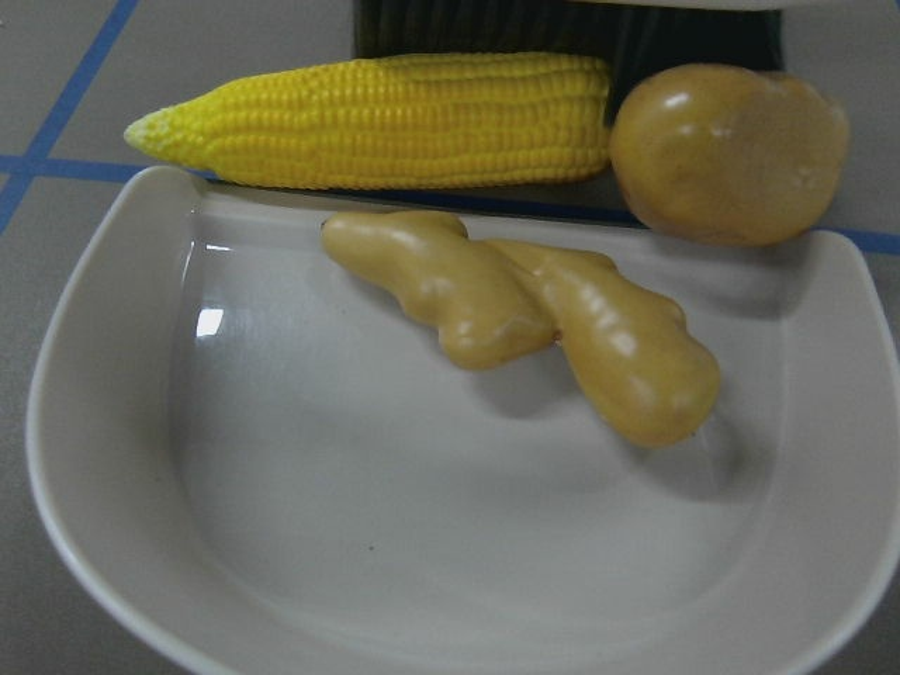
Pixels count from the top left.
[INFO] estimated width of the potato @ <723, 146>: 7 cm.
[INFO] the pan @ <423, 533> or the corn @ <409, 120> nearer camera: The pan.
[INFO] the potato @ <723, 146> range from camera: 19 cm.
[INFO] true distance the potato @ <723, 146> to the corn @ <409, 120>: 10 cm.
